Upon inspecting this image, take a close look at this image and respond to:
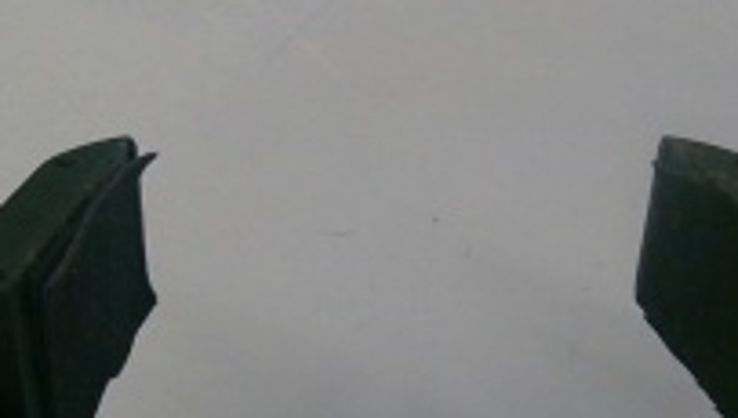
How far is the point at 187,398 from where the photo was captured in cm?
15.6

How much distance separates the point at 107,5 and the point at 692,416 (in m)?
0.224

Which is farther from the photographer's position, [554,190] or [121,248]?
[554,190]

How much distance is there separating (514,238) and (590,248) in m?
0.016

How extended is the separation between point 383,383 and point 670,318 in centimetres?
7.0

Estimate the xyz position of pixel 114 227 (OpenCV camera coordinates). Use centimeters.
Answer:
(-2.8, 0.2, 8.6)

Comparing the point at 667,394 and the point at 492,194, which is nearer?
the point at 667,394

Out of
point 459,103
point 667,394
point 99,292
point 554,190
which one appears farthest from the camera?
point 459,103

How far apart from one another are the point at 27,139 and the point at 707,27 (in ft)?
0.643

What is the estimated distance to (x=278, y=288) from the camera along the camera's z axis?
0.174 meters

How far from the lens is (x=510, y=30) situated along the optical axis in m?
0.235

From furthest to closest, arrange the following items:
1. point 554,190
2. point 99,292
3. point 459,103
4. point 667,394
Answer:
point 459,103
point 554,190
point 667,394
point 99,292

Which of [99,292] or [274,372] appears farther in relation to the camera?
[274,372]

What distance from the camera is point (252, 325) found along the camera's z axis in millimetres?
167

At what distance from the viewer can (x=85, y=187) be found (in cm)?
8.3

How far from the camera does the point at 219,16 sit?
258 mm

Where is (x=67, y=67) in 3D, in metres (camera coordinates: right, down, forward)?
(-0.097, -0.045, 0.246)

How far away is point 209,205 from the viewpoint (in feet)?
0.639

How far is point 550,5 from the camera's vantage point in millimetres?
242

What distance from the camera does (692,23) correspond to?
0.228m

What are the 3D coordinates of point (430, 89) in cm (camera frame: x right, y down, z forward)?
(1.7, -3.3, 21.9)

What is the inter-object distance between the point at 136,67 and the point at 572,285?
5.89 inches

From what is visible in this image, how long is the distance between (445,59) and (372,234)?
70mm
